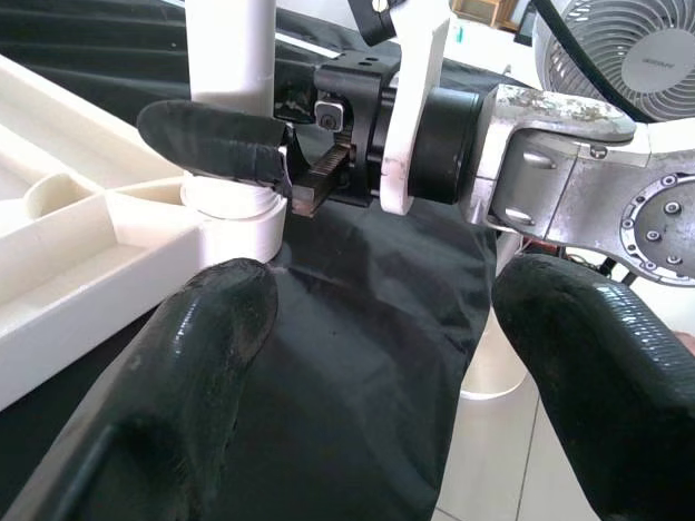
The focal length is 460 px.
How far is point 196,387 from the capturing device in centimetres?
6.3

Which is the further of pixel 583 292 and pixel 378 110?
pixel 378 110

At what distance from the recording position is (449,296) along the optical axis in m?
0.278

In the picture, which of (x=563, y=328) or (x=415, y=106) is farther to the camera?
(x=415, y=106)

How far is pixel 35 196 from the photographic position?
0.224 m

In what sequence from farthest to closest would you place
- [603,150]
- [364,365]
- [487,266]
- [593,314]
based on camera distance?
[487,266]
[364,365]
[603,150]
[593,314]

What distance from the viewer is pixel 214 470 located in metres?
0.069

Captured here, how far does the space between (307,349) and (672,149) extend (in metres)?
0.173

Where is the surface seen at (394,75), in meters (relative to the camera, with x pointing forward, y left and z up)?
(0.178, -0.019, 0.074)

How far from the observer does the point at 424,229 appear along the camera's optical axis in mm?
319

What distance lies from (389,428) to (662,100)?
451 millimetres

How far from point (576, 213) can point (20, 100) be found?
350 millimetres

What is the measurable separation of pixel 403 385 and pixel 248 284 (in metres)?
0.159

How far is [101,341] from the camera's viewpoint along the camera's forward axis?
0.196m

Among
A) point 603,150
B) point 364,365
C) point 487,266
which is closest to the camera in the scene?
point 603,150

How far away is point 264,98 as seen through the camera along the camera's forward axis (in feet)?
0.650

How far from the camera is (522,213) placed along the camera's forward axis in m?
0.176

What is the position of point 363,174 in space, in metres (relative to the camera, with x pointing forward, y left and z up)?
(0.187, -0.007, 0.036)

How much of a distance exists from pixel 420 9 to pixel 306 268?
15.7cm

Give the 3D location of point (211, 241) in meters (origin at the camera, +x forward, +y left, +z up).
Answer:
(0.229, 0.069, 0.010)

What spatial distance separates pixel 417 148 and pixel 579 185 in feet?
0.201

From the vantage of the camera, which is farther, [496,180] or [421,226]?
[421,226]

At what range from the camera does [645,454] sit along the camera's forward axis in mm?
60
